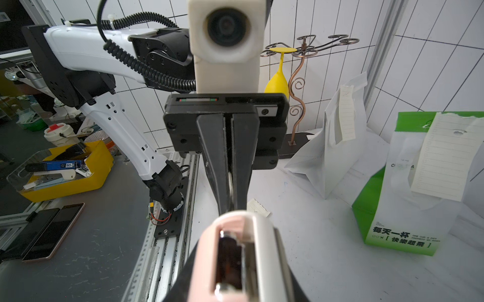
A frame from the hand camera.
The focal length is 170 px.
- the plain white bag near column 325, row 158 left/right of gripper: right
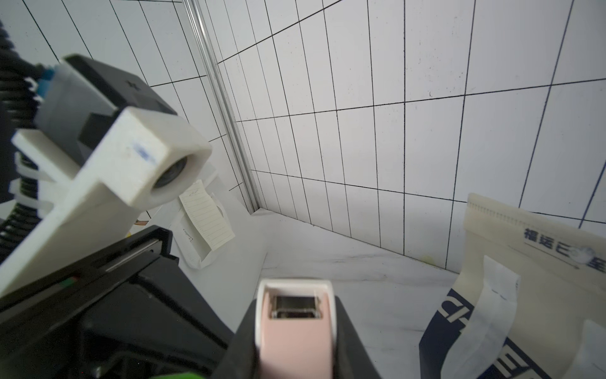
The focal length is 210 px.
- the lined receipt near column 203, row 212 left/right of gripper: left
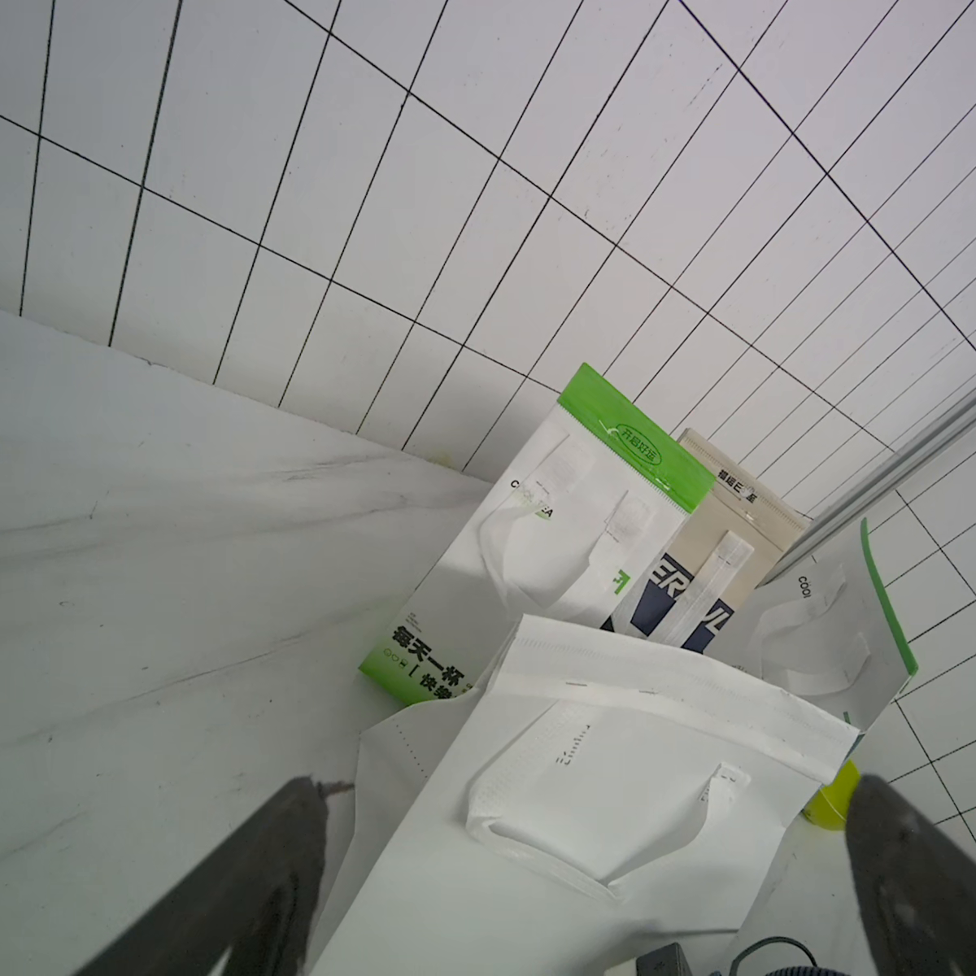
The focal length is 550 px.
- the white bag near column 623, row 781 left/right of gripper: right
